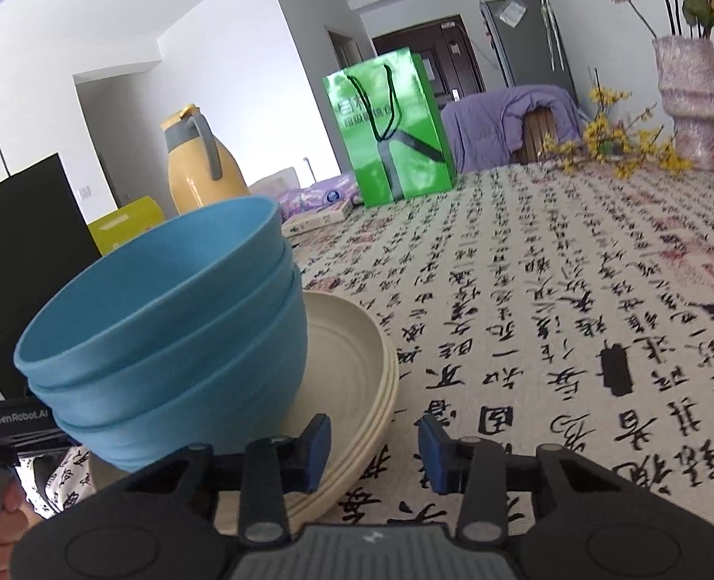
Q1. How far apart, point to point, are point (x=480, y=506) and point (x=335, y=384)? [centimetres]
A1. 16.0 centimetres

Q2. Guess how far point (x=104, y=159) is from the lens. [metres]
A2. 3.488 metres

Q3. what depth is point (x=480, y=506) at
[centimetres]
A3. 5.9 centimetres

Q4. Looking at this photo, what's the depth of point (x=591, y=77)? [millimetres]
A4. 1769 millimetres

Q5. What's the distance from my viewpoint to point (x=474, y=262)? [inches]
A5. 12.8 inches

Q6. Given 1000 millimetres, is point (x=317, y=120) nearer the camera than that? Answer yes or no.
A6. no

